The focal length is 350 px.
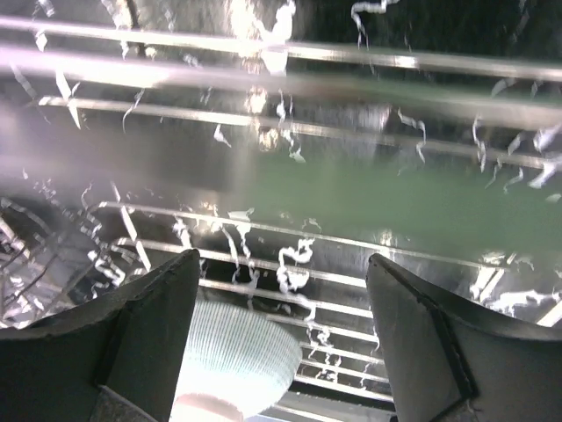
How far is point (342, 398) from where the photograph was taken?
1.293ft

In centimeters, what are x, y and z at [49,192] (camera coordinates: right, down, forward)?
(-16.5, -1.6, 23.9)

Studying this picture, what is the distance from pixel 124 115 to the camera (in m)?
0.175

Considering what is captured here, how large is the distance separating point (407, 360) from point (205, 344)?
0.153 meters

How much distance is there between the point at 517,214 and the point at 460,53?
0.085 meters

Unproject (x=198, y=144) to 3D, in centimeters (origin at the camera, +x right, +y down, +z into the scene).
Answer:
(-4.4, -3.6, 17.7)

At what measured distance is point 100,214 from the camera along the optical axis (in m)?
0.244

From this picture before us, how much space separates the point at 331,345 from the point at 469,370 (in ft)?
0.824

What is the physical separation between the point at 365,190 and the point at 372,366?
211 mm

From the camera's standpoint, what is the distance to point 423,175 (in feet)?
0.522

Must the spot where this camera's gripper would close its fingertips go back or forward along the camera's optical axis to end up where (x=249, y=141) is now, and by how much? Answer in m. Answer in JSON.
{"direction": "forward", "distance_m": 0.020}

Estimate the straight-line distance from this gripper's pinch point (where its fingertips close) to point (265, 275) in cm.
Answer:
10.4

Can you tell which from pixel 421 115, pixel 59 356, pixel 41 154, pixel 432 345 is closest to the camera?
pixel 59 356

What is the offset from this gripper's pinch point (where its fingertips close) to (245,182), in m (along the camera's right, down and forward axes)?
(-0.020, -0.037, 0.039)

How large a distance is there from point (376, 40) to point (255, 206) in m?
0.108

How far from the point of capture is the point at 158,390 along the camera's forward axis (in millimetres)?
103

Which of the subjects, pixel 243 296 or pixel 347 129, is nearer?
pixel 347 129

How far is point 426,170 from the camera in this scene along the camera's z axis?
157mm

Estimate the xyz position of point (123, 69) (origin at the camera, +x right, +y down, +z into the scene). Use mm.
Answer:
(-74, -67, 157)

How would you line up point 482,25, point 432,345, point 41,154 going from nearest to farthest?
1. point 432,345
2. point 482,25
3. point 41,154

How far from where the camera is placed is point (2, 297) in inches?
16.75

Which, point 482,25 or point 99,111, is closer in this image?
point 482,25

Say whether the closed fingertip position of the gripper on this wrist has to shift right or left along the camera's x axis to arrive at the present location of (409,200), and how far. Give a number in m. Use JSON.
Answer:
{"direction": "right", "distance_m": 0.064}

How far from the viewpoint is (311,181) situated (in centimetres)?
17.7

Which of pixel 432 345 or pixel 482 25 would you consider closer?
pixel 432 345

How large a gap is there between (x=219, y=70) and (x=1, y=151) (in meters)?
0.173

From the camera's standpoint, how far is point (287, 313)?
280mm
